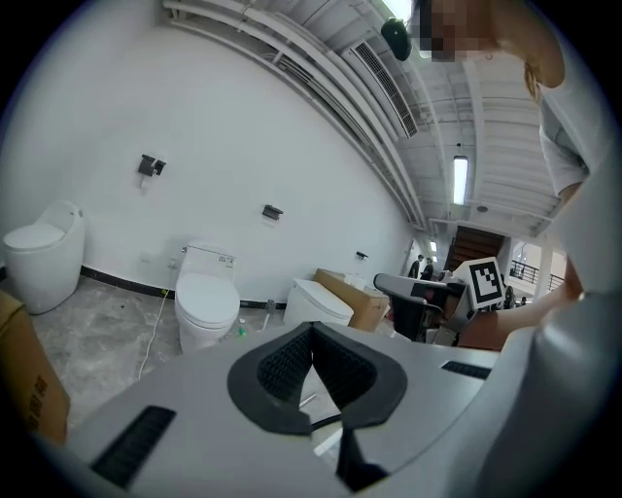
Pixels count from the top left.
Q: Which one's further back, the surface at 396,194 or the surface at 215,155?
A: Ranking the surface at 396,194 and the surface at 215,155 by depth, the farther comes out as the surface at 396,194.
Q: Which one's further back, the surface at 286,249 or the surface at 403,248?
A: Ranking the surface at 286,249 and the surface at 403,248 by depth, the farther comes out as the surface at 403,248.
Q: Which one's further back, the surface at 249,305 or the surface at 277,131?
A: Ranking the surface at 249,305 and the surface at 277,131 by depth, the farther comes out as the surface at 249,305.
Q: i need the depth for the surface at 261,240
In cm, please.
A: The surface at 261,240 sits 144 cm from the camera.
Q: how far is the surface at 396,194 from the surface at 261,240 in real life
In cm, please.
A: The 3D distance between the surface at 261,240 and the surface at 396,194 comes to 271 cm.
Q: Between the surface at 249,305 and the surface at 277,131, what's the distance? In cm, please.
A: Going straight from the surface at 249,305 to the surface at 277,131 covers 186 cm.
